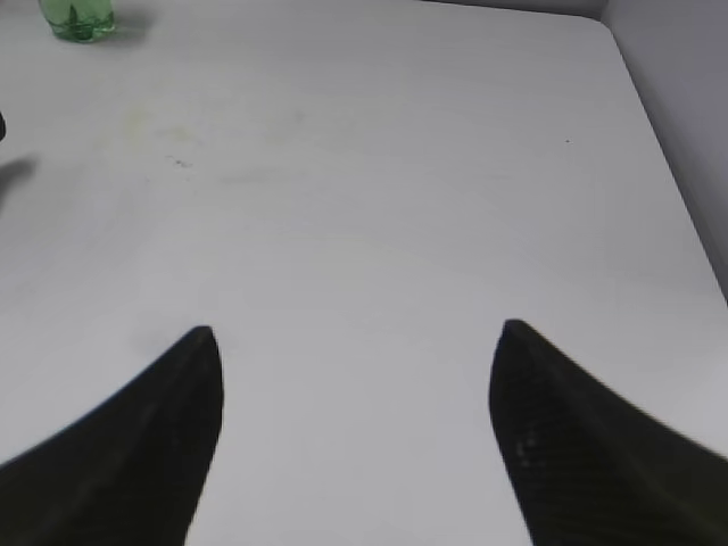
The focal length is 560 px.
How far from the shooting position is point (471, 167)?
0.459 m

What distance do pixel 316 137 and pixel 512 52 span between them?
0.239m

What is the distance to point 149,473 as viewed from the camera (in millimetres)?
82

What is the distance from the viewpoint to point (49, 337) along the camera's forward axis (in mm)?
337

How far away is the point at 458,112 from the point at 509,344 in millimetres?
423

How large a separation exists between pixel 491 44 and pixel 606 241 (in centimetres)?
25.9

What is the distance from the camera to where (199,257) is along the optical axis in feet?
1.250

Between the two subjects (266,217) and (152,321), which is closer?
(152,321)

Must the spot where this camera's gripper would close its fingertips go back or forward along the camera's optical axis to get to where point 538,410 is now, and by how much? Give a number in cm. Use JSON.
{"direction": "back", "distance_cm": 2.5}

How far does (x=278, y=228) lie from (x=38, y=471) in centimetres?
33.7

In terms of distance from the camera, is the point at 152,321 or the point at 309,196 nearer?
the point at 152,321

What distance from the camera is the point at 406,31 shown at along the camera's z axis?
575mm

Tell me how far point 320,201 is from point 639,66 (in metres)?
0.371

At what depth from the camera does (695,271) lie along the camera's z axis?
0.412 metres

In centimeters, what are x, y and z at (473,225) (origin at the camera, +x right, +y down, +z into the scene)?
(8.1, -2.0, 42.1)

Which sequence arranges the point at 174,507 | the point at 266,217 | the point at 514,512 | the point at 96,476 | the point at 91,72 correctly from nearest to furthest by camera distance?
the point at 96,476 → the point at 174,507 → the point at 514,512 → the point at 266,217 → the point at 91,72

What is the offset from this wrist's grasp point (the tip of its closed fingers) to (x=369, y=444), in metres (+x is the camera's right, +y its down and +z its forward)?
(0.003, 0.082, 0.193)

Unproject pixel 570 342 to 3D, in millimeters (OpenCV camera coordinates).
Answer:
(133, 59, 366)

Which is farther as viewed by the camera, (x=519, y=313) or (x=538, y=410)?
(x=519, y=313)

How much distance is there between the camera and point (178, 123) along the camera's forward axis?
0.461 m

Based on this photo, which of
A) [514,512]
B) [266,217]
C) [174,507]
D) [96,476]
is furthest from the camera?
[266,217]

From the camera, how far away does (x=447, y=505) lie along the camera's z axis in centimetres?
29.8

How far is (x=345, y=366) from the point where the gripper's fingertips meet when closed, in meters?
0.225

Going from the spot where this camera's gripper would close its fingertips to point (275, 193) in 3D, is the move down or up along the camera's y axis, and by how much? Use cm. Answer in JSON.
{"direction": "up", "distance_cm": 7.0}

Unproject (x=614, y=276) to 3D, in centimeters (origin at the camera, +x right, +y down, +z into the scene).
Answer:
(17.8, 1.8, 40.3)

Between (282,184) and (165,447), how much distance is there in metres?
0.352

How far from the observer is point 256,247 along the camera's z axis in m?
0.391
